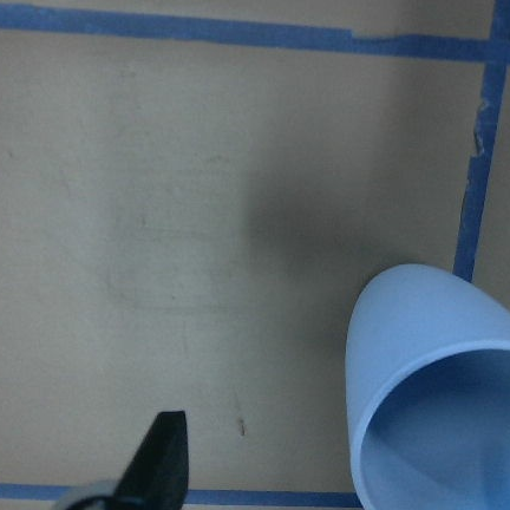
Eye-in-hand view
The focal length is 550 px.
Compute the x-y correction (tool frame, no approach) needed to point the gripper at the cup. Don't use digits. right: three centimetres, down: three centimetres
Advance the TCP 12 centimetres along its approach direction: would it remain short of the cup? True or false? false
